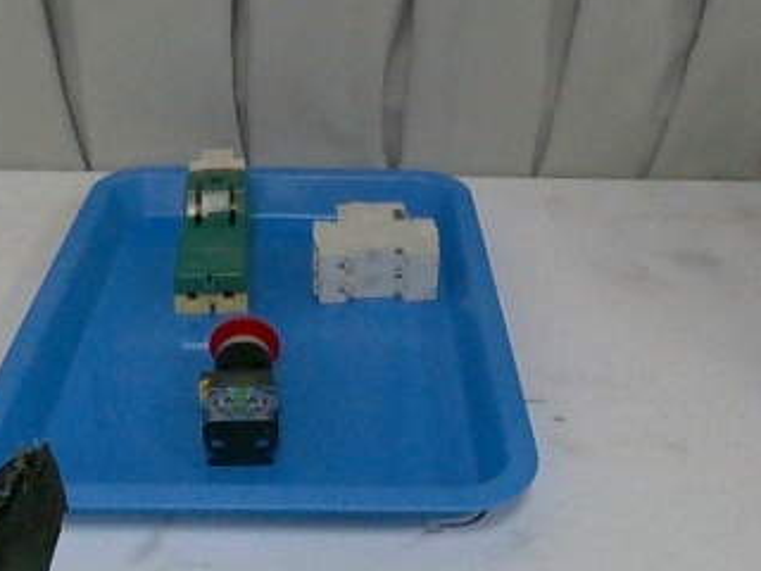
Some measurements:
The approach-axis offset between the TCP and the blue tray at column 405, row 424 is 30.6 cm.
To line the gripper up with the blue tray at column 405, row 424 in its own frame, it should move 2.3 cm right and 24.9 cm down.
